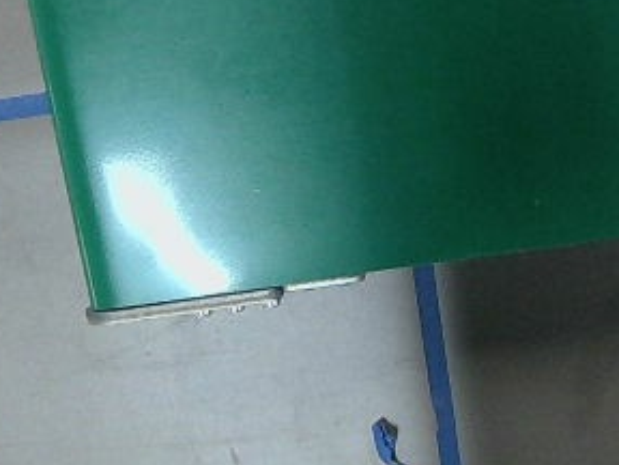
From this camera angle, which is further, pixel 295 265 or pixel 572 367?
pixel 572 367

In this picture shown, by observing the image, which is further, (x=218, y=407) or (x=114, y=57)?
(x=218, y=407)

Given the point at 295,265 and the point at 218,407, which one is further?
the point at 218,407

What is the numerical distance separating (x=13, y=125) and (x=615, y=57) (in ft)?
0.891

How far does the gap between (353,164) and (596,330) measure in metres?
0.158

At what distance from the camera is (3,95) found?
18.47 inches

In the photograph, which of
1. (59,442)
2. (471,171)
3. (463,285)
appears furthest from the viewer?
(59,442)

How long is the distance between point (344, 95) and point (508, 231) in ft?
0.273

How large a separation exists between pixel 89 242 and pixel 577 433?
9.69 inches

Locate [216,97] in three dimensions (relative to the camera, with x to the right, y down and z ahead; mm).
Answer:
(-36, -52, 390)

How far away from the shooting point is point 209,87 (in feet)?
1.278

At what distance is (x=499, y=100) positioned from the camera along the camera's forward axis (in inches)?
14.99

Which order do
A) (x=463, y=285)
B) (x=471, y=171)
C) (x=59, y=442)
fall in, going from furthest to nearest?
(x=59, y=442) → (x=463, y=285) → (x=471, y=171)

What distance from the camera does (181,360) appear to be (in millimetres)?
484

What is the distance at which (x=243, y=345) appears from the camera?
0.480 meters

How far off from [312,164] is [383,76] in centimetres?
4.4

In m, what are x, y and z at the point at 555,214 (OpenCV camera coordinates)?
(0.097, -0.007, 0.386)

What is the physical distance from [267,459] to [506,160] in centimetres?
19.9

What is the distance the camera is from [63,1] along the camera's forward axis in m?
0.389

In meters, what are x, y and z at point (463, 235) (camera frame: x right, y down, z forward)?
(0.061, 0.001, 0.390)

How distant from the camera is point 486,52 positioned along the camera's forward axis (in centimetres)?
37.8

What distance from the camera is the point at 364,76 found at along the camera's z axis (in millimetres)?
384

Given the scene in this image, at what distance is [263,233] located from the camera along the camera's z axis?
397 mm
